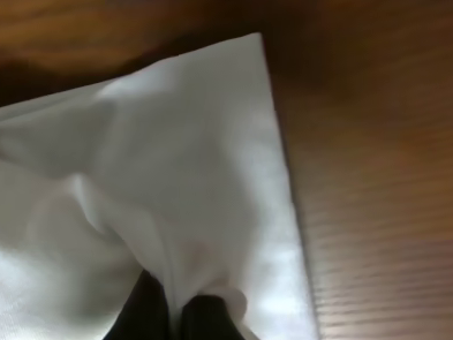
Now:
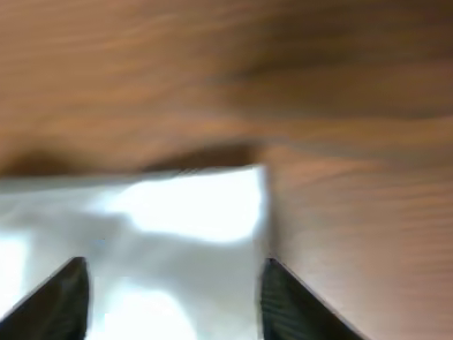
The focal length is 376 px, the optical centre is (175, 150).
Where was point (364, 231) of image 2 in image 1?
[417, 64]
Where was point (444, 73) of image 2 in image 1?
out of view
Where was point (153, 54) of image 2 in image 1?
out of view
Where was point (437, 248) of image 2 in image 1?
out of view
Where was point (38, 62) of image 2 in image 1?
out of view
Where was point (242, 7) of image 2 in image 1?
out of view
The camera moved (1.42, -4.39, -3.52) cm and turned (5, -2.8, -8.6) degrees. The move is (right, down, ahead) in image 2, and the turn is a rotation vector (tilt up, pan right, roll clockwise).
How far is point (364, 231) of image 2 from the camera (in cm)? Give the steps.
Same point in image 1: (417, 64)
Lens distortion: small
Without the rotation = (417, 64) rotated by (-5, 2.8, 8.6) degrees = (449, 135)
Disparity in y = 135 - 231 = -96 px
Pixels from centre = 135 - 150 = -15 px
Depth = (focal length · move down - pixels from centre · move ahead) / disparity = (376 · (-4.39) - (-15) · (-3.52)) / (-96) = (-1650.64 - 52.8) / (-96) = -1703.44 / (-96) = 17.7 cm
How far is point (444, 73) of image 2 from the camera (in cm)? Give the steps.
Same point in image 1: out of view, so can't triangulate
Estimated depth ≈ 16.6 cm
